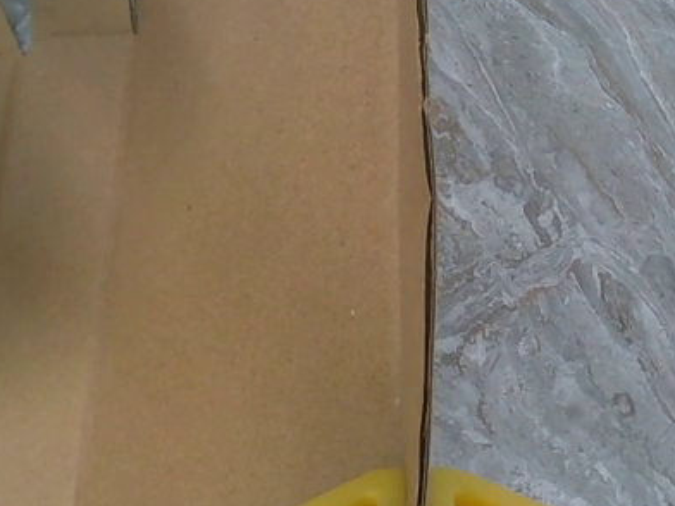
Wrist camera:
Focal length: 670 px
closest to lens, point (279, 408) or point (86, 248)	Point (279, 408).
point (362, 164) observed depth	5.6 inches.
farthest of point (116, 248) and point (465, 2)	Point (465, 2).
